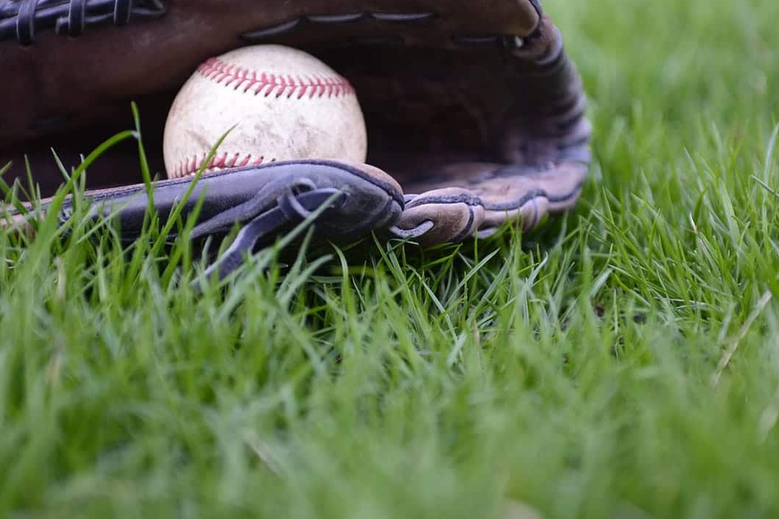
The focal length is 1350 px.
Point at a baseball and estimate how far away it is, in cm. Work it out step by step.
Pixel: (263, 113)
Opposite edges: (167, 122), (358, 102)
Size in the image = √((358 − 167)² + (122 − 102)²) = 192 px
Real size ≈ 7.1 cm
Depth = focal length × real size / size in the image = 1350 × 7.1 / 192 = 49.9 cm
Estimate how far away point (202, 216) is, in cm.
45.9
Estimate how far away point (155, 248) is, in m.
0.449
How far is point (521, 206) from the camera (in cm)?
49.8
